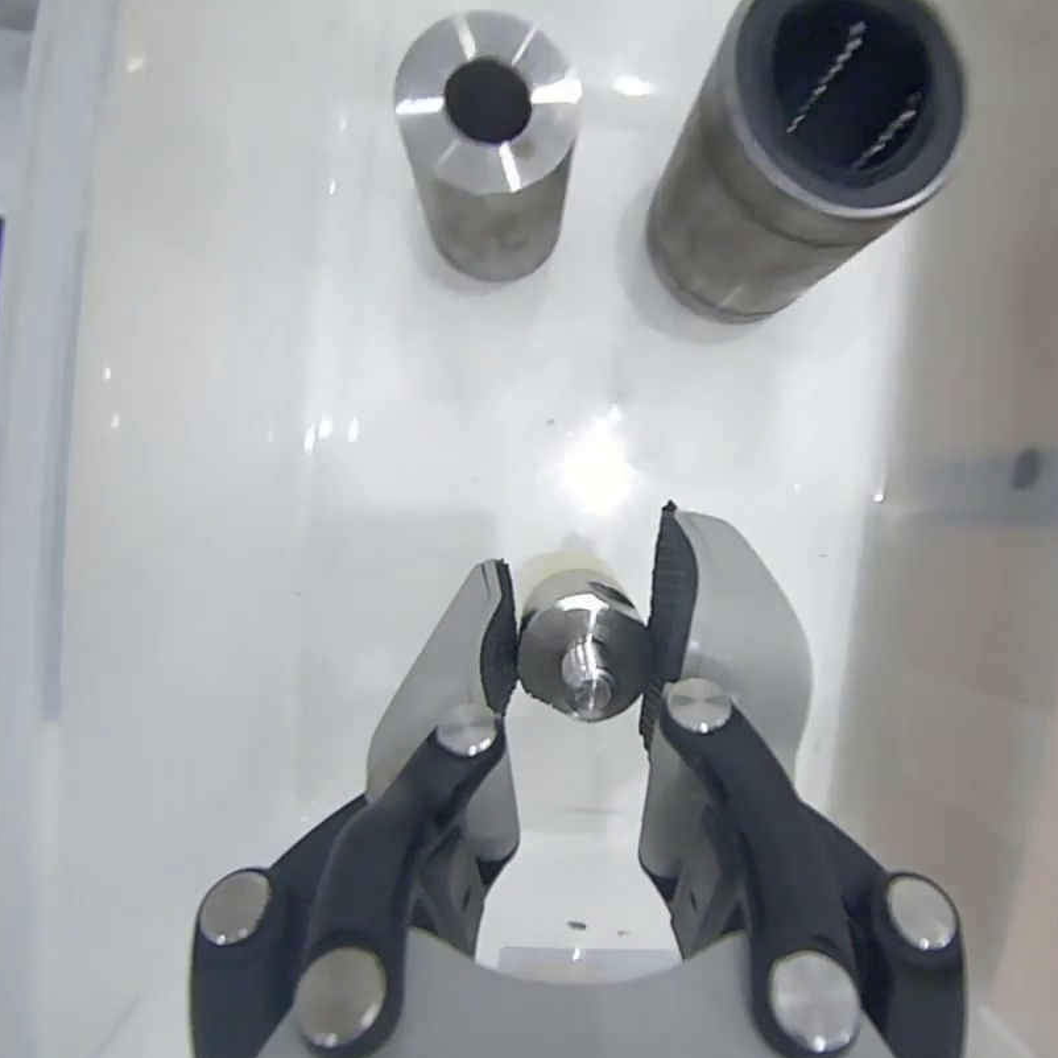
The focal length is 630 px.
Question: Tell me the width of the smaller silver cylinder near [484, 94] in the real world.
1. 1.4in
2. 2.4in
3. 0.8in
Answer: 1.

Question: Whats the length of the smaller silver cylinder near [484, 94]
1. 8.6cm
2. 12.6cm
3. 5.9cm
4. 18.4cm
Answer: 3.

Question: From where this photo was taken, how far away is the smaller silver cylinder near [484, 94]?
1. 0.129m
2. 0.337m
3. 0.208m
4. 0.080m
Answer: 1.

